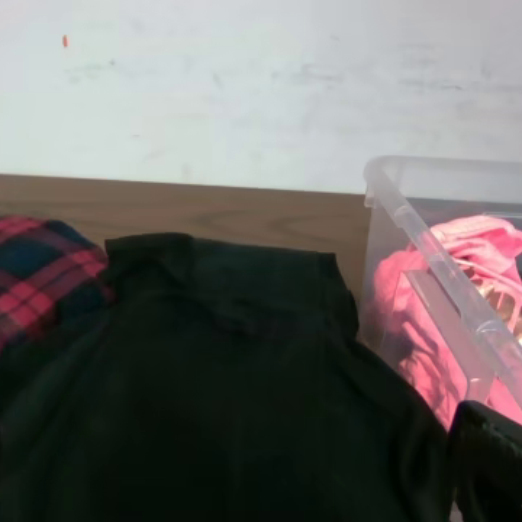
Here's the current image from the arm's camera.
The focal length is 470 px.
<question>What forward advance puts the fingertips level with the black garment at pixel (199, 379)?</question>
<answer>Around 5.7 in</answer>
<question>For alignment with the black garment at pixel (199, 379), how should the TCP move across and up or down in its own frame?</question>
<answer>0.3 in to the left, then 4.3 in down</answer>
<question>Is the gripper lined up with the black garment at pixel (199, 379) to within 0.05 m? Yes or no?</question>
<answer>No</answer>
